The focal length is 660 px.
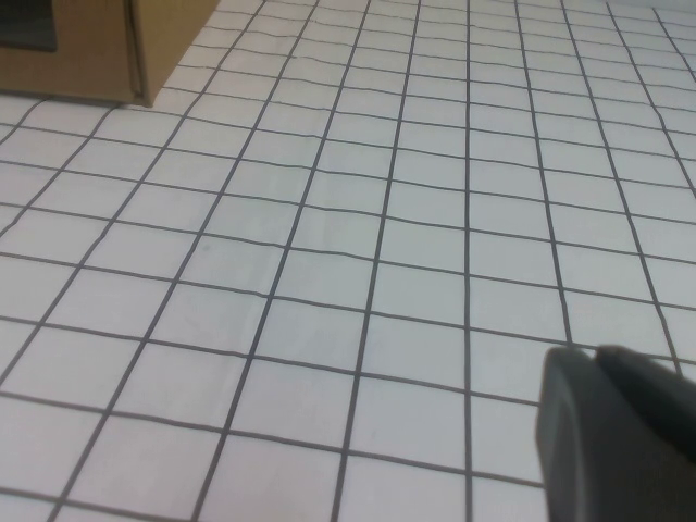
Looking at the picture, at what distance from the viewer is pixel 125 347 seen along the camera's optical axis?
28.9 centimetres

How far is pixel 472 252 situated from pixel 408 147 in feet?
0.364

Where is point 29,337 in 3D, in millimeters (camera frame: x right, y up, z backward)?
(-135, -30, -290)

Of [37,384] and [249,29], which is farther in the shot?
[249,29]

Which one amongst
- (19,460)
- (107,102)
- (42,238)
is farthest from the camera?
(107,102)

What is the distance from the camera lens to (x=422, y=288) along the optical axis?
0.329 metres

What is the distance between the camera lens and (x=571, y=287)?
0.337m

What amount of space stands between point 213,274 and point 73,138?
160 mm

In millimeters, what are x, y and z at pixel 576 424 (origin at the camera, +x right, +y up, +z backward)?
(33, -22, -91)

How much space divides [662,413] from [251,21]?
55.7cm

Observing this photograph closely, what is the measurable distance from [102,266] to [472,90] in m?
0.312

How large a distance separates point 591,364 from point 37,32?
1.385 ft

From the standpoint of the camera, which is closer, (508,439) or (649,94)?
(508,439)

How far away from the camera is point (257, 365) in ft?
0.935

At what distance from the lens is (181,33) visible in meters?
0.505

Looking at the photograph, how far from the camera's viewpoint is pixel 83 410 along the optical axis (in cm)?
26.3

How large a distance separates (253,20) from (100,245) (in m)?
0.324

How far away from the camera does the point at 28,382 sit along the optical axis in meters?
0.272

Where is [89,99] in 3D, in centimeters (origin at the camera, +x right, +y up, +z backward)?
(-17.0, 11.6, -45.2)

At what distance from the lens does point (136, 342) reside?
29.1cm

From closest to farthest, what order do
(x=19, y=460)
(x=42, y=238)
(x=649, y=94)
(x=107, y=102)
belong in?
1. (x=19, y=460)
2. (x=42, y=238)
3. (x=107, y=102)
4. (x=649, y=94)

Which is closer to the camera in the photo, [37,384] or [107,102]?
[37,384]

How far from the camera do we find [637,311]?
327 mm
